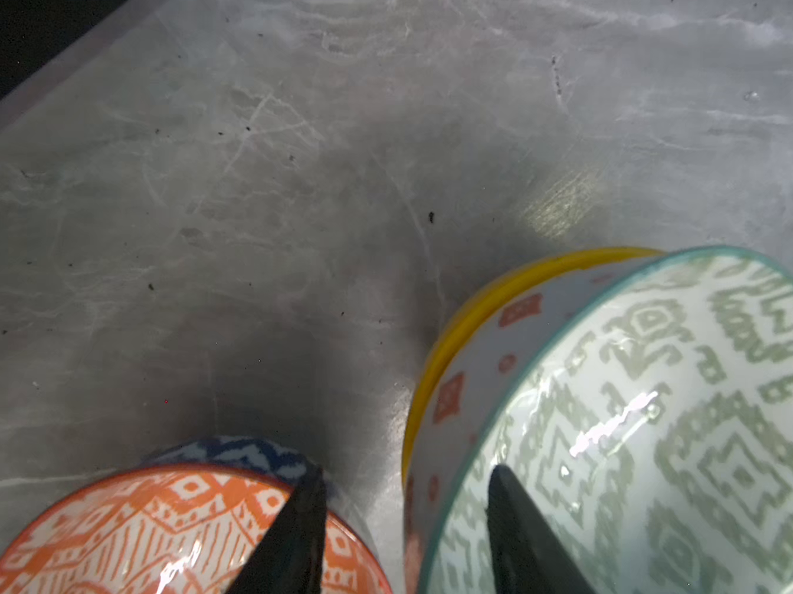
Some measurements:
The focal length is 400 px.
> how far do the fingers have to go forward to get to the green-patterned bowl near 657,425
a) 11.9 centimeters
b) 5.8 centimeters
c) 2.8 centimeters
c) 2.8 centimeters
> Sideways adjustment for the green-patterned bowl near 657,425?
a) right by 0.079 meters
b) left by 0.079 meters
a) right by 0.079 meters
